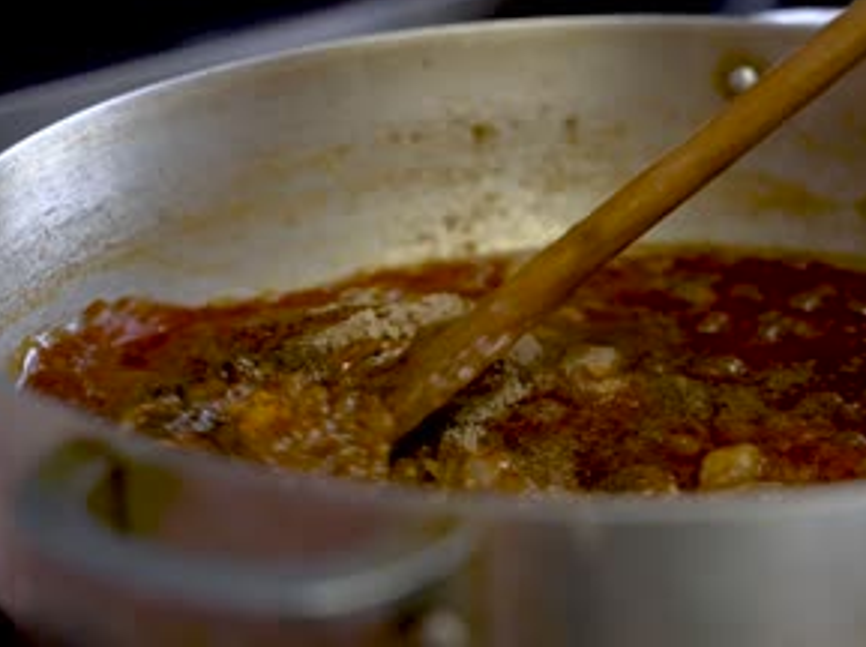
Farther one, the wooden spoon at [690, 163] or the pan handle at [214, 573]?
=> The wooden spoon
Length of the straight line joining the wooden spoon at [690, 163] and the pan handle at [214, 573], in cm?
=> 22.3 cm
